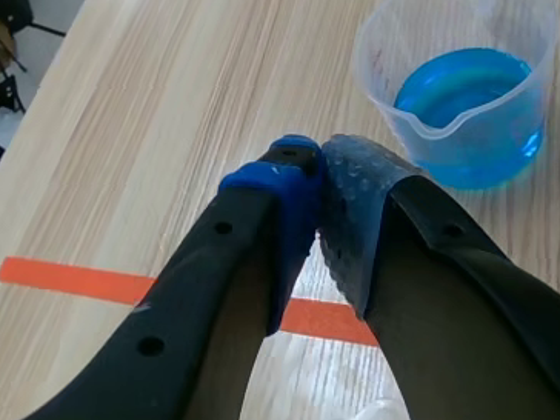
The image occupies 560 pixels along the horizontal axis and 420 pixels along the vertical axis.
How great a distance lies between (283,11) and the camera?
464mm

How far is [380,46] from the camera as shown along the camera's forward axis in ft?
1.020

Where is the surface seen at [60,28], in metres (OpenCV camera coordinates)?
(-0.740, -0.613, 1.980)

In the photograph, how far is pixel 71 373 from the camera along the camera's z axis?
1.238ft

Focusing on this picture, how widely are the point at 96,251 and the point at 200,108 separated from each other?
0.421 feet

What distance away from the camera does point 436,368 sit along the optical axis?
0.091 metres

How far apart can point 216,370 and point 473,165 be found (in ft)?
0.828

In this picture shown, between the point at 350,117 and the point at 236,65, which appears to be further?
the point at 236,65

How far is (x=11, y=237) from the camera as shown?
1.507 ft

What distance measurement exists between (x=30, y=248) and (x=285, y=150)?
1.237ft

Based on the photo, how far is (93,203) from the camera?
0.443 meters

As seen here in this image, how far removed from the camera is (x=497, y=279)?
3.13 inches

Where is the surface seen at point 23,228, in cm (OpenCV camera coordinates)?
(-19.6, 1.4, 45.9)

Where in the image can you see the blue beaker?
(465, 91)

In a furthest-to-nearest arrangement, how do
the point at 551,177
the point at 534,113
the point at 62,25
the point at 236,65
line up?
1. the point at 62,25
2. the point at 236,65
3. the point at 551,177
4. the point at 534,113

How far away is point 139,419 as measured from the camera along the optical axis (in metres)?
0.060

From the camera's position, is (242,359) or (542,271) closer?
(242,359)

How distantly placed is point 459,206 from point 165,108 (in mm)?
392
